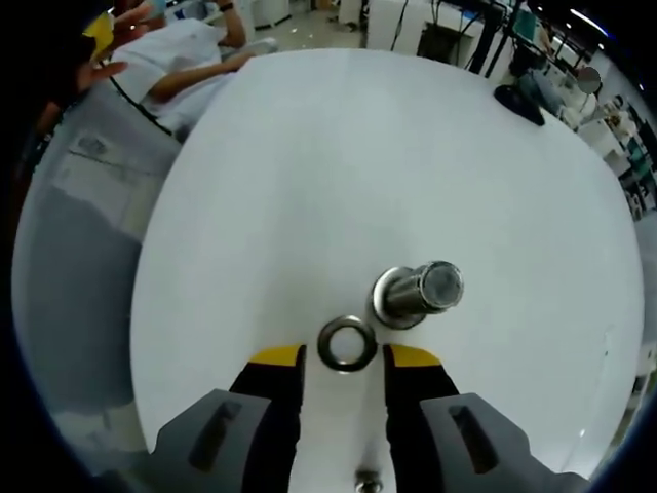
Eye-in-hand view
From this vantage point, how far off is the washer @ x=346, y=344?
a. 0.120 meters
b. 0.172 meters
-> a. 0.120 meters
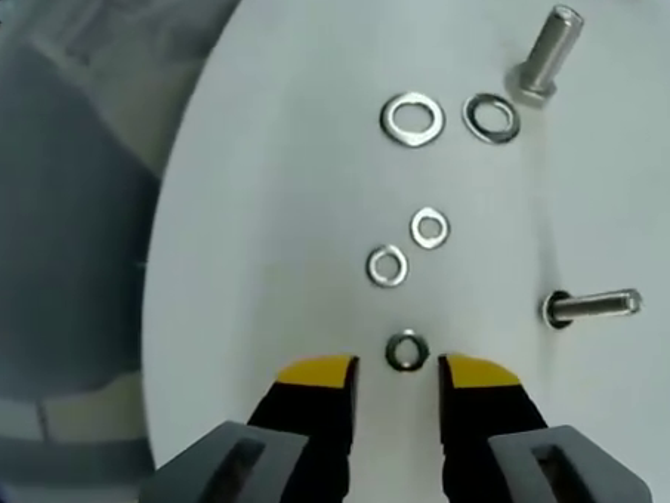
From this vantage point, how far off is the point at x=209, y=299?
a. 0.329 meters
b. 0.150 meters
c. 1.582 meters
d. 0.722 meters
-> b. 0.150 meters
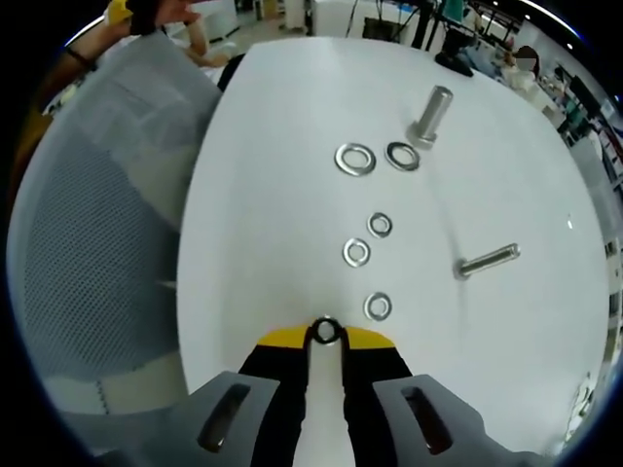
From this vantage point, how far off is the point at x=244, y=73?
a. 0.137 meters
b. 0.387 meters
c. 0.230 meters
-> c. 0.230 meters
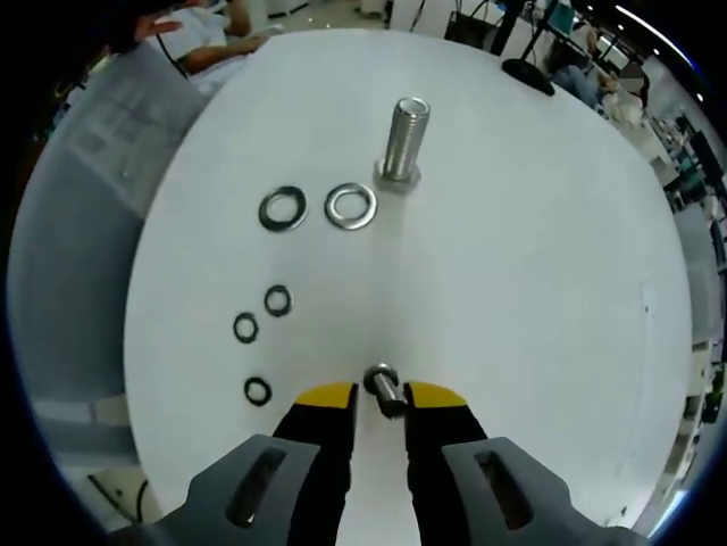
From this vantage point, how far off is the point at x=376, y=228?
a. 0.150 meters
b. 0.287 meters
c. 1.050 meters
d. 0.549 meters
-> a. 0.150 meters
